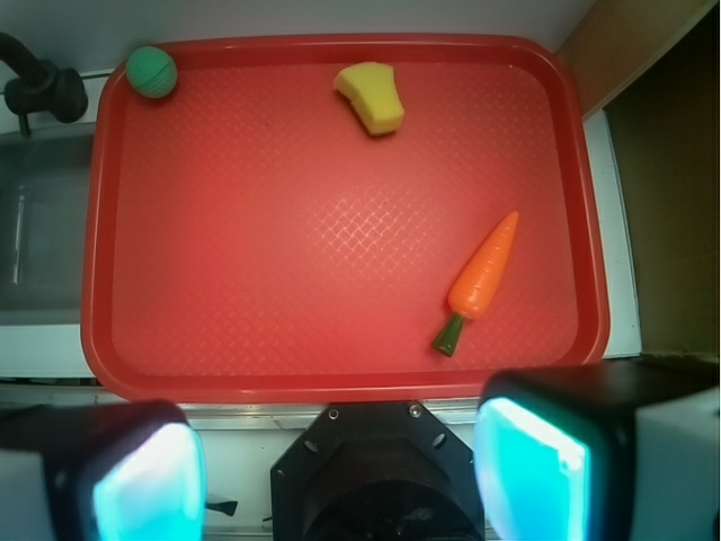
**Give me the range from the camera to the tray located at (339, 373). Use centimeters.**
About 29 cm.

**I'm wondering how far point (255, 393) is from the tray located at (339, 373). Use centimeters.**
About 7 cm.

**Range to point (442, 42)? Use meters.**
About 0.31 m.

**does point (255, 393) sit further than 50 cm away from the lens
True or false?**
False.

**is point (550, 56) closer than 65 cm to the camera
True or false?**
True.

